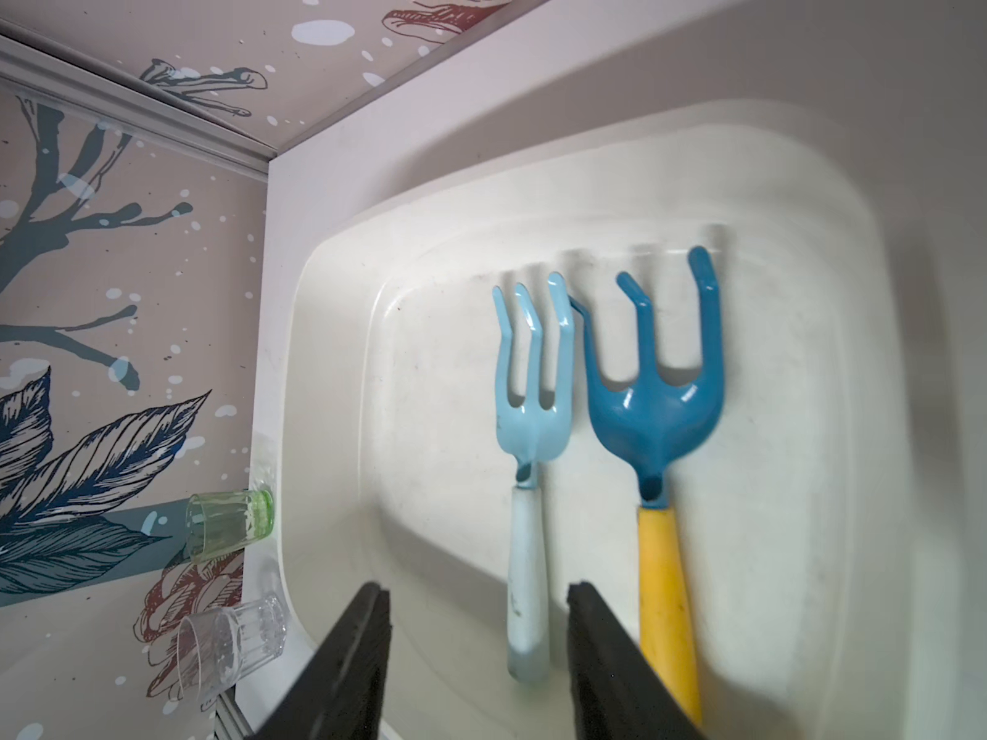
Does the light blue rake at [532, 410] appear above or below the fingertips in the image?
In the image, the light blue rake at [532, 410] is above the fingertips.
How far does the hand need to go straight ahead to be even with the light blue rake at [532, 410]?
16cm more.
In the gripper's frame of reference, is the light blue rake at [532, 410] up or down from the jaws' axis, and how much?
It's 5cm down in the gripper's frame.
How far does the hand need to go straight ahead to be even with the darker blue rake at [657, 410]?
11cm more.
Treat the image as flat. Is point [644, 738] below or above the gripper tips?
In the image, point [644, 738] is below the gripper tips.
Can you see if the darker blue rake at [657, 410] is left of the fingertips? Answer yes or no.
no
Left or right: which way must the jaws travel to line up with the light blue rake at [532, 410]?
The answer is right.
